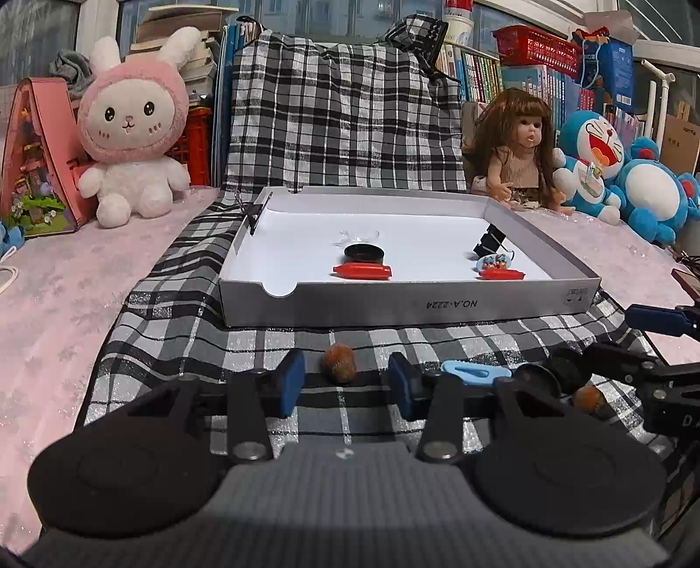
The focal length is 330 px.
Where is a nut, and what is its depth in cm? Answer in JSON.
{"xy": [339, 368], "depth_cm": 16.3}
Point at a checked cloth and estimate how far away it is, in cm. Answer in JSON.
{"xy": [176, 306], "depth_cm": 19.7}
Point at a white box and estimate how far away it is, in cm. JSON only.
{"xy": [393, 301], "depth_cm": 19.9}
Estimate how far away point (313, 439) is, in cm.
13.3
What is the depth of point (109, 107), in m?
0.28
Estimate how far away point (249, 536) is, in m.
0.04
